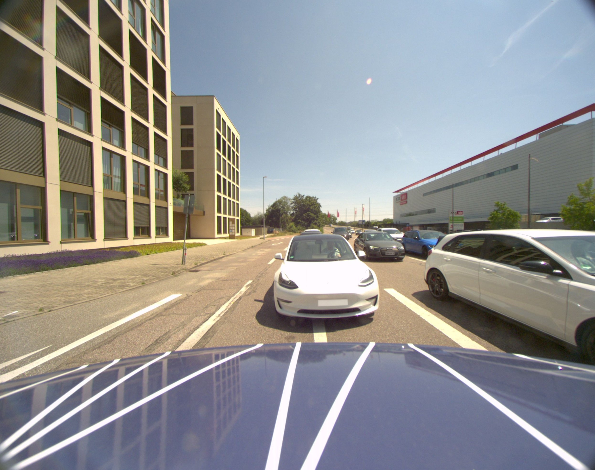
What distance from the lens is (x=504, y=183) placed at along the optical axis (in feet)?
237

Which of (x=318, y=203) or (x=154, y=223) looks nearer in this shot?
(x=154, y=223)

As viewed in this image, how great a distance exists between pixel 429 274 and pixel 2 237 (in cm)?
1821

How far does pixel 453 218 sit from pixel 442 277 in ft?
169

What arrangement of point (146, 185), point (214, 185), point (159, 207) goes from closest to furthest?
point (146, 185) → point (159, 207) → point (214, 185)

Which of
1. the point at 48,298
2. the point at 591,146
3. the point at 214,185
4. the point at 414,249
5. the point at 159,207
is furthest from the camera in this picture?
the point at 591,146

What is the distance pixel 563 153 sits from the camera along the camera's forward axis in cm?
5533

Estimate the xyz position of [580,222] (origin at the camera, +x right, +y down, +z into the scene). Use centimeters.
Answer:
(3353, -153, 2558)

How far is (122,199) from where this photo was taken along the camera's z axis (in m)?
17.1

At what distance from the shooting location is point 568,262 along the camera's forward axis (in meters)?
3.21

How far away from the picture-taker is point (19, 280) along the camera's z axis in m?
7.66

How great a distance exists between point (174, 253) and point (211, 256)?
11.1 feet

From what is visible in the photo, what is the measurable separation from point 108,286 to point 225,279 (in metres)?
3.76

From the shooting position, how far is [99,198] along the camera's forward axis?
15037 mm

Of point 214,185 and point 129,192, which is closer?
point 129,192

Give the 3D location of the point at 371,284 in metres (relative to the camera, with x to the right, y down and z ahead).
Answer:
(1.27, 0.85, 3.73)

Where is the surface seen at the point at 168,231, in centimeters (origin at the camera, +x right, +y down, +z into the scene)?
(-1352, -41, 2284)

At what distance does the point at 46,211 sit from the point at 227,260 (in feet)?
32.6

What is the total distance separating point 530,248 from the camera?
300cm

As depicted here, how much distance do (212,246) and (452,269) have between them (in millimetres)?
21662

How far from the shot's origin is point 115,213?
1650 cm

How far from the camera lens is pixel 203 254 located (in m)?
16.1

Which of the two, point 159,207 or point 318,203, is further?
point 318,203
